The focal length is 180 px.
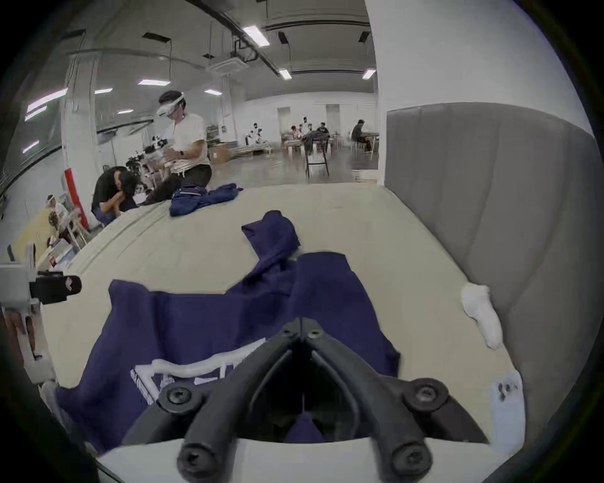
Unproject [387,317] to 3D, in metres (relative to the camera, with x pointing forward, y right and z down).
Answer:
(0.255, 0.140, 0.124)

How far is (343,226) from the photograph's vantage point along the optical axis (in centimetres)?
50.0

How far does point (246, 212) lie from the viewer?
631 millimetres

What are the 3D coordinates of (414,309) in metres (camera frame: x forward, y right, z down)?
(0.258, 0.196, 0.118)

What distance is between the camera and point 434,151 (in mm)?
373

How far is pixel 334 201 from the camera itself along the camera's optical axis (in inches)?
26.16

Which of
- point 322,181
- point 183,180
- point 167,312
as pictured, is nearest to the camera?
point 167,312

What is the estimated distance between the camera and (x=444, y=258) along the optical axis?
0.350 m

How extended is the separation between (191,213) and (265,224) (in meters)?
0.474

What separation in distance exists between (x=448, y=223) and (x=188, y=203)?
978 mm

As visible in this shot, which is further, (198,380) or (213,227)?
(213,227)

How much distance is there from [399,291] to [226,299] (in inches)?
12.49

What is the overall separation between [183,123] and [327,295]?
1585 mm

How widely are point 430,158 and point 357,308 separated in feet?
1.562

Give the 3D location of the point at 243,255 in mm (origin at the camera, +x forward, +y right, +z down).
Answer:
(417, -142, 33)

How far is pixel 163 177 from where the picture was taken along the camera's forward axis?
1.108 m

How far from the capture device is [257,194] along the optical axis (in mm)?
802

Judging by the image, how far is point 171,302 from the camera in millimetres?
282

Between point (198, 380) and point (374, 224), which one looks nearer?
point (198, 380)

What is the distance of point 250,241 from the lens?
0.443 m

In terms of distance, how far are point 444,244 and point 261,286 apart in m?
0.468

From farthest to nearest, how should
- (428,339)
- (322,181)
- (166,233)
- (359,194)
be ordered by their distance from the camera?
(322,181), (359,194), (166,233), (428,339)

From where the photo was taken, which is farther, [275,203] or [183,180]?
[183,180]
